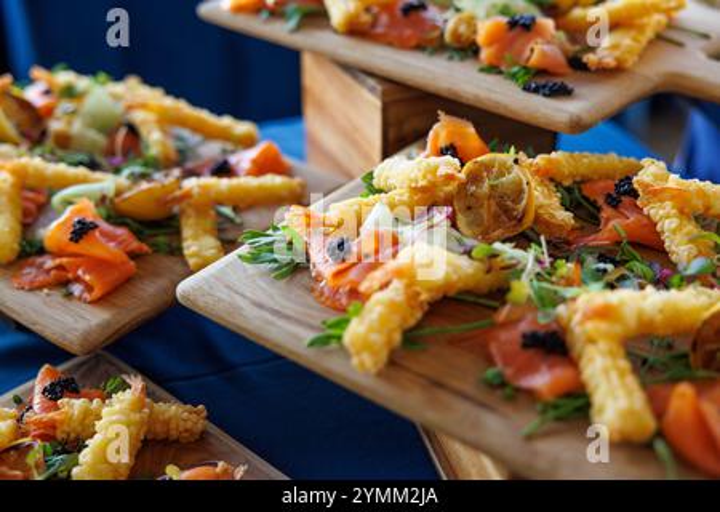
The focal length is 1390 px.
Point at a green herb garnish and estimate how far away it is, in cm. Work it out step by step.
Pixel: (559, 412)
Opposite edges: (522, 432), (589, 399)
Size in the image = √((589 − 522)² + (432 − 399)²) = 75 px
Actual size ≈ 3.9 cm
Distance = focal length × actual size / size in the image = 1390 × 3.9 / 75 = 72.3 cm
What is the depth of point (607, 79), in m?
0.967
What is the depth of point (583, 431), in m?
0.718
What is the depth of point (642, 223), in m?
0.842
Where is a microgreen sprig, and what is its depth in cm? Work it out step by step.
Pixel: (274, 250)
Opposite edges: (240, 240), (304, 256)
Size in the image = √((304 − 240)² + (256 − 240)²) = 66 px
Actual size ≈ 3.9 cm
Distance = focal length × actual size / size in the image = 1390 × 3.9 / 66 = 82.1 cm
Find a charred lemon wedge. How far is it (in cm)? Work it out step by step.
Pixel: (495, 199)
Opposite edges: (484, 240), (506, 154)
Size in the image = √((506 − 484)² + (240 − 154)²) = 89 px
Actual size ≈ 5.3 cm
Distance = focal length × actual size / size in the image = 1390 × 5.3 / 89 = 82.8 cm
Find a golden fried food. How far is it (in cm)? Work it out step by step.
Pixel: (412, 298)
Opposite edges: (346, 348), (469, 258)
Size in the image = √((469 − 346)² + (348 − 258)²) = 152 px
Actual size ≈ 8.3 cm
Distance = focal length × actual size / size in the image = 1390 × 8.3 / 152 = 75.9 cm
